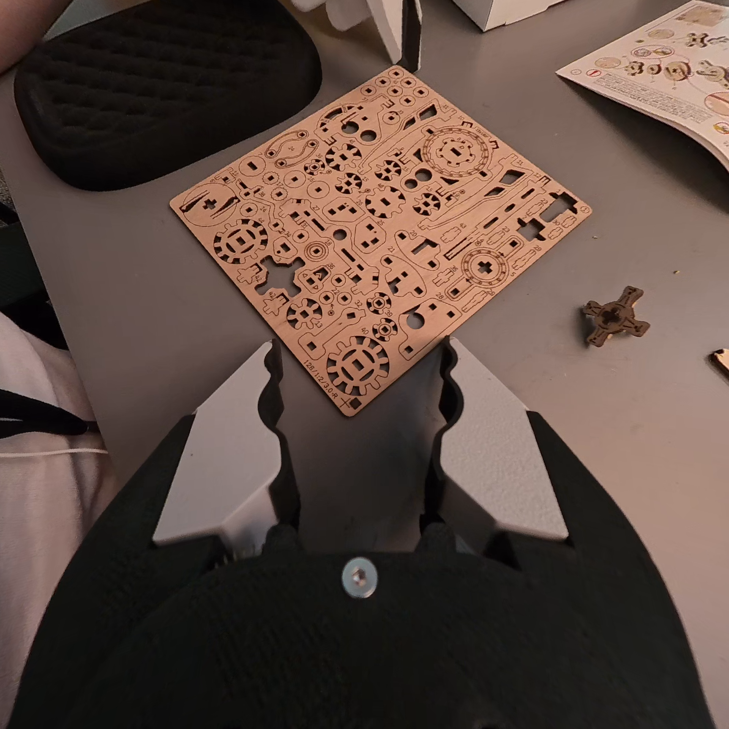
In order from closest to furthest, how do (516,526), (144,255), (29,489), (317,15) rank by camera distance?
(516,526) < (29,489) < (144,255) < (317,15)

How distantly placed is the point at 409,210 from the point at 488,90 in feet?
0.380

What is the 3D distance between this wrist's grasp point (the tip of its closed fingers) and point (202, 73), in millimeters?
193

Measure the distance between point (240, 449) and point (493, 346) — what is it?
4.97 inches

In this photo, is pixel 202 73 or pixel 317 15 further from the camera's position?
pixel 317 15

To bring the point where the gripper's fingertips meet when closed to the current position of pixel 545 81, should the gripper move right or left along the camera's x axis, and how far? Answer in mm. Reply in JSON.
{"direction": "right", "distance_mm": 124}

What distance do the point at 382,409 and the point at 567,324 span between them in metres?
0.105

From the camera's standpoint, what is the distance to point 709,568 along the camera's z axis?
0.124 metres

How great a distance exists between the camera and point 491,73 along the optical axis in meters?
0.210

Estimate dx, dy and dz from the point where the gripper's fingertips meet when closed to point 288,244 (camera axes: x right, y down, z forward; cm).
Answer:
(-4.0, -5.3, 1.6)

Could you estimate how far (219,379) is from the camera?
150 millimetres

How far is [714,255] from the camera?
0.167m

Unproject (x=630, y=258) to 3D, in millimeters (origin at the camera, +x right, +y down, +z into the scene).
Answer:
(146, -58, 167)

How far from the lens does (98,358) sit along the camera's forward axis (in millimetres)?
154

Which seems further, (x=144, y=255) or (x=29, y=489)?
(x=144, y=255)

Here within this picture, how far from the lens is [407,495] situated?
0.440ft

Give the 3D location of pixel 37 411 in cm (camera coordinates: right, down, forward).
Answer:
(-13.7, 2.0, 12.7)

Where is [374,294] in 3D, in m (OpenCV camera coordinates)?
(0.005, -0.036, 0.160)

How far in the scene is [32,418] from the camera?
0.417 feet

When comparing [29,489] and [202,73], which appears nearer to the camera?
[29,489]

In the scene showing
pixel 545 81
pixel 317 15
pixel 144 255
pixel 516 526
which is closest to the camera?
pixel 516 526

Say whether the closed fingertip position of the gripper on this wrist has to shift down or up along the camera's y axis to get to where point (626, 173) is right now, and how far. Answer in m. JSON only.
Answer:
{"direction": "up", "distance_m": 0.102}

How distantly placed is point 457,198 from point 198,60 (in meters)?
0.182

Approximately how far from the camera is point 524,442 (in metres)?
0.079

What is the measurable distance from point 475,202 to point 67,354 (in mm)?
242

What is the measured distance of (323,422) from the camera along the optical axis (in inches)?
5.65

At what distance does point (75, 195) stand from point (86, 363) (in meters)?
0.111
